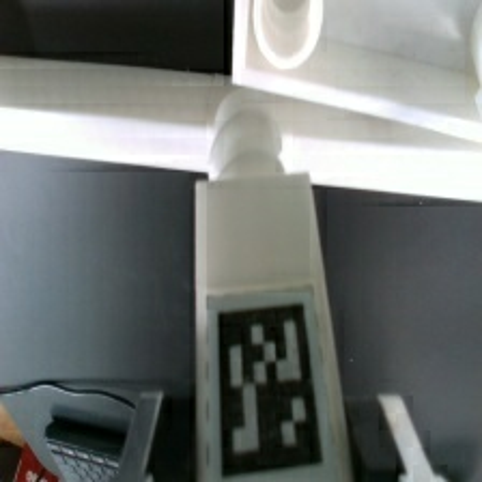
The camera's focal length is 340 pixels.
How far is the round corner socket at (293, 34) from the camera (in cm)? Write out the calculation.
Real span: about 3.1 cm
Edges: (254, 34), (319, 34)
Span in the image = 319 - 254 = 65 px
Distance from the camera = focal length * real span / span in the image = 340 * 3.1 / 65 = 16.2 cm
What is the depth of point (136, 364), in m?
0.391
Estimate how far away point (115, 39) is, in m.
0.211
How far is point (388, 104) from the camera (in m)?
0.175
